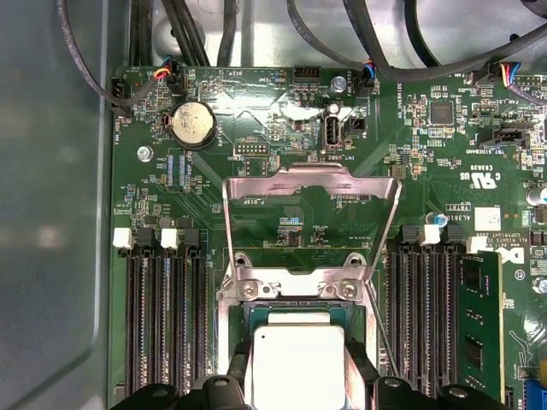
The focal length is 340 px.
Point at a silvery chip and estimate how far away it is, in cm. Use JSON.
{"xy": [300, 362], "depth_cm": 14.4}
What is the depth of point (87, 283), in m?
0.147
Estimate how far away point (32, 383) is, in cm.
11.2
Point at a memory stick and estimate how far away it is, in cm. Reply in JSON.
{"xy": [478, 325], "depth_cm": 14.4}
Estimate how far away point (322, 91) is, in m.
0.167
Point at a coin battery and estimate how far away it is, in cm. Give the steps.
Pixel: (193, 124)
Endpoints: (179, 103), (204, 146)
Size in pixels = √((204 − 179)² + (146 − 103)²) = 50 px
Physical size ≈ 2.3 cm
Depth = focal length × physical size ÷ size in pixels = 340 × 2.3 ÷ 50 = 15.6 cm
